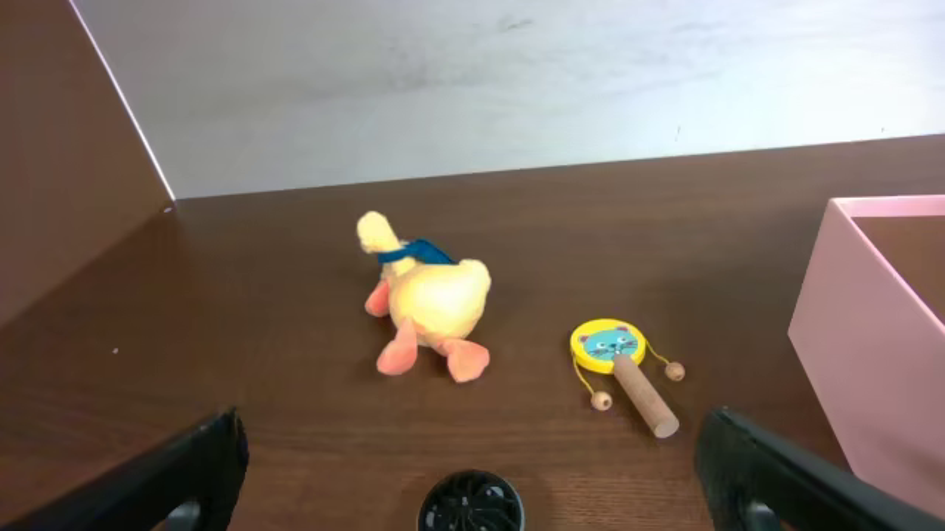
### Looking at the image, how far left or right of the fingertips is the small wooden rattle drum? (in centimetres) Roughly is fine.
9cm right

### can u tell if the yellow plush duck is left or right of gripper
Left

### From where this photo was taken, how far away is the yellow plush duck? (in centimetres) Roughly is fine.
Approximately 34cm

